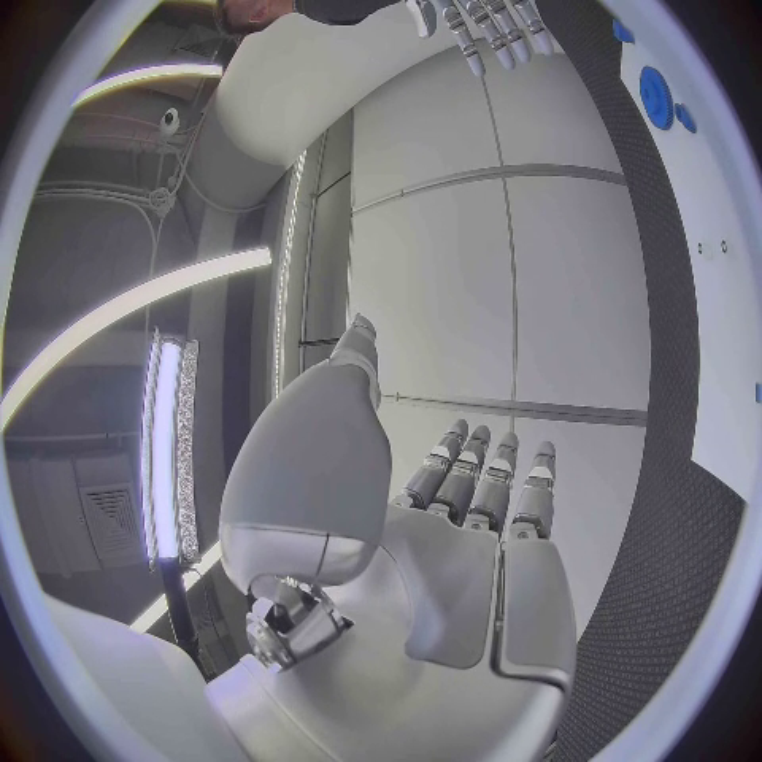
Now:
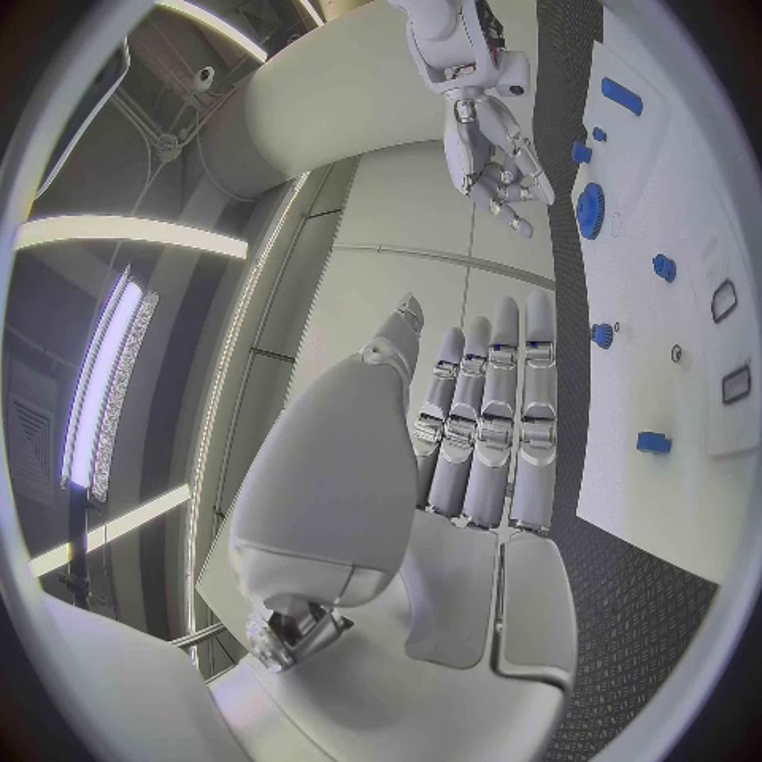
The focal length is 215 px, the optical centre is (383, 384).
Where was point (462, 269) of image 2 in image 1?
[499, 182]
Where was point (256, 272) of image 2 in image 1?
[284, 271]
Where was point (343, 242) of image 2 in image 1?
[362, 203]
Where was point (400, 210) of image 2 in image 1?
[412, 145]
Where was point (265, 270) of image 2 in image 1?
[293, 265]
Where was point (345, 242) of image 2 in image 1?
[364, 202]
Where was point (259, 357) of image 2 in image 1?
[310, 349]
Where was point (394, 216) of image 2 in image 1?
[408, 154]
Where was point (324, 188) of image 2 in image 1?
[326, 159]
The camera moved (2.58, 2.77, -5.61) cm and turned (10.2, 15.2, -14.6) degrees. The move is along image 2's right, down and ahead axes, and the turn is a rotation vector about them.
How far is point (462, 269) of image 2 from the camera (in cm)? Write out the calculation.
Same point in image 1: (499, 182)
Lens distortion: too large to triangulate
Depth ≈ 94.5 cm
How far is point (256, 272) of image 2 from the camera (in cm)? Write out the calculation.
Same point in image 1: (284, 271)
Lens distortion: too large to triangulate
Depth ≈ 149.0 cm
